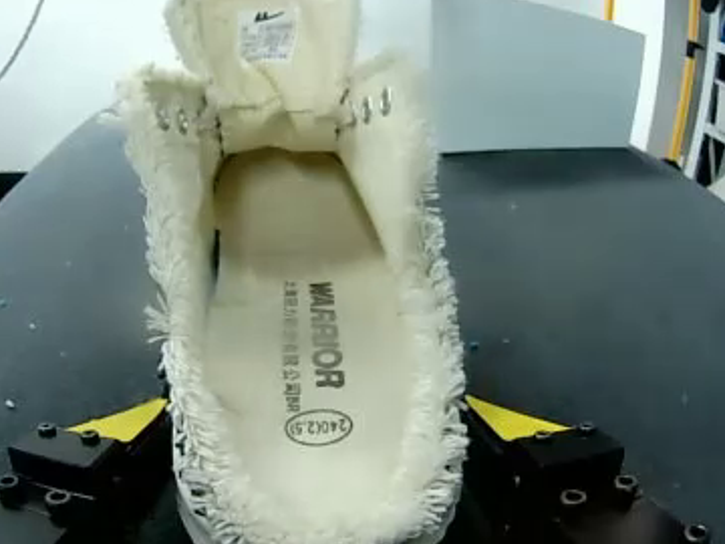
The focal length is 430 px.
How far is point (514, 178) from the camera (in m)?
0.30
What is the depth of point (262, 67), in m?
0.16
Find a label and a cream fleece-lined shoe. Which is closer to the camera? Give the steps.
Label: pixel (266, 31), depth ≈ 15.4 cm
Cream fleece-lined shoe: pixel (284, 160), depth ≈ 18.9 cm
Depths: 15.4 < 18.9
Closer to the camera: label
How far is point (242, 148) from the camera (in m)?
0.19
